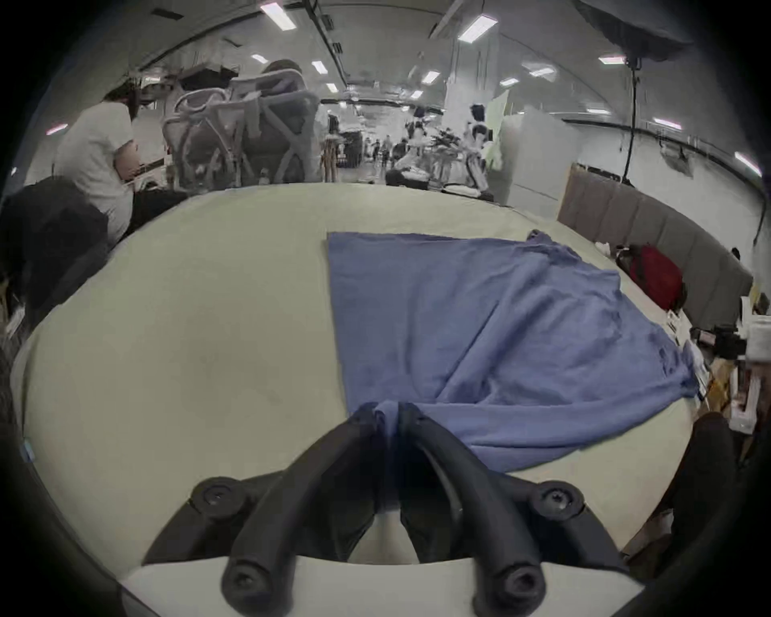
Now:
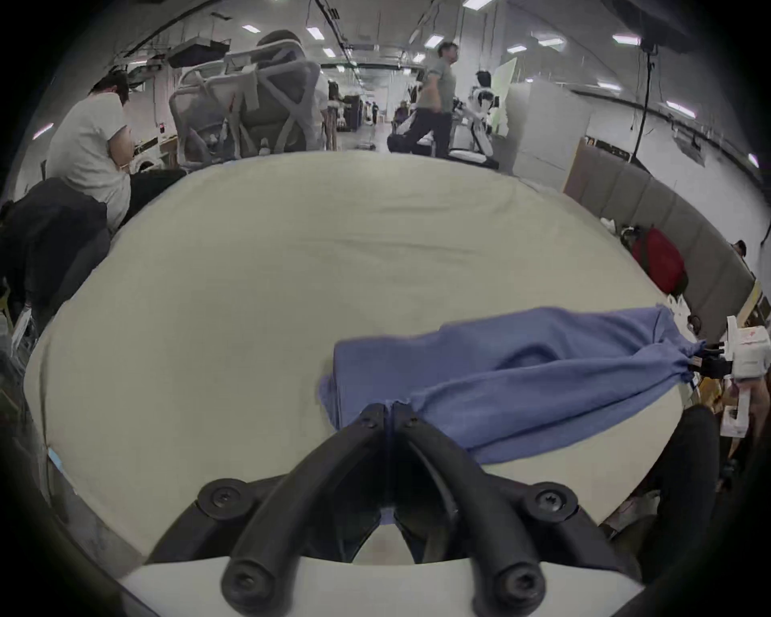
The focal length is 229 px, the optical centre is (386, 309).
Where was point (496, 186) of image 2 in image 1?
[490, 215]
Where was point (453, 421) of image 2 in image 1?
hidden
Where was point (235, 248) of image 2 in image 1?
[228, 269]
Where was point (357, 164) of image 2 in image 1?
[355, 195]
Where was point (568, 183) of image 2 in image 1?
[561, 211]
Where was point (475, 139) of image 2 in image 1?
[470, 174]
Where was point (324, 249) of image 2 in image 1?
[316, 273]
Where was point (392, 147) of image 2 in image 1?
[390, 182]
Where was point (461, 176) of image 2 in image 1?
[457, 208]
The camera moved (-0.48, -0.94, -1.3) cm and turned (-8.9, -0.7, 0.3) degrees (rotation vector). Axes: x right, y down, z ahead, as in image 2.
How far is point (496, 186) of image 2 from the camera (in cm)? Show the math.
In image 1: (490, 215)
Lens distortion: too large to triangulate
Depth ≈ 62.0 cm
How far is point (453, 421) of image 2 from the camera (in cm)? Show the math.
In image 1: hidden, so can't triangulate
Depth ≈ 12.7 cm
